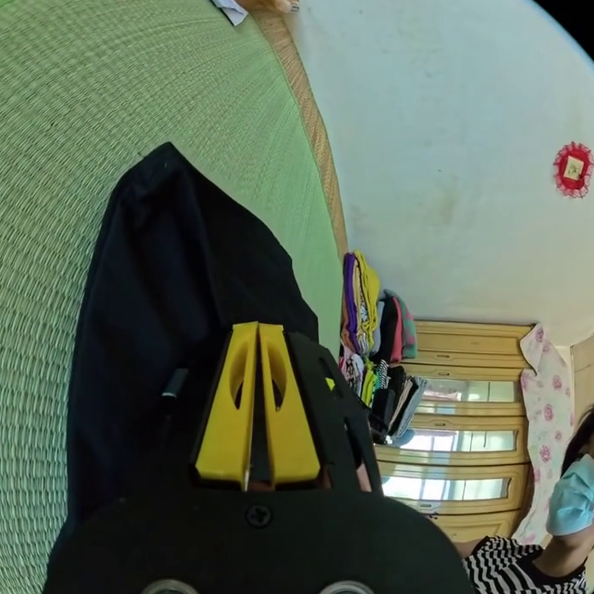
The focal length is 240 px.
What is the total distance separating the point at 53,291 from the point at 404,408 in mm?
1919

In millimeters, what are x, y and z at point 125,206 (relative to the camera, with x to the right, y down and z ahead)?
(-106, -63, 124)

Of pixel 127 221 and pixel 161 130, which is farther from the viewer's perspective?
pixel 161 130

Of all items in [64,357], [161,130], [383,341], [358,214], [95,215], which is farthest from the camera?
[383,341]

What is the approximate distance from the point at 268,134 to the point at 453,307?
2.127 meters

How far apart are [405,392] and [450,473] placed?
972mm

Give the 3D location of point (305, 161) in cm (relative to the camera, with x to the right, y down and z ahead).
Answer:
(3.4, -37.2, 61.6)

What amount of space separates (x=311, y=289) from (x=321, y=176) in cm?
44.2

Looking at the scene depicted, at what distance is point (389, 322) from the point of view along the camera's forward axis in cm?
180.5

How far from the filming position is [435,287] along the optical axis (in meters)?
1.747

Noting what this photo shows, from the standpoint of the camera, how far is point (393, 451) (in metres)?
1.764

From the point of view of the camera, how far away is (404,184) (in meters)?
1.082

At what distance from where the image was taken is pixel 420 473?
1.605m

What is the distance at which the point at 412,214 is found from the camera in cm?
123.5

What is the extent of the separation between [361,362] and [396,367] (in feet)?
2.305

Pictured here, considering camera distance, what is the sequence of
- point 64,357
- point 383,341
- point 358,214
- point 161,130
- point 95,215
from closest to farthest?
1. point 64,357
2. point 95,215
3. point 161,130
4. point 358,214
5. point 383,341

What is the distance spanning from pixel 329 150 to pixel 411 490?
2495 millimetres

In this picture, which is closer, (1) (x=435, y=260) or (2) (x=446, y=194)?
(2) (x=446, y=194)

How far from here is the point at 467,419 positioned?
168.1cm

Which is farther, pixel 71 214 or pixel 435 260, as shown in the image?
pixel 435 260

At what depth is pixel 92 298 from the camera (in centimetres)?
10.3

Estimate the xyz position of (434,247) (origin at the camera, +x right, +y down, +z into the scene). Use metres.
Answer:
(0.870, -0.331, 1.405)

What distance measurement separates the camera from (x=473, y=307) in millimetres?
1855
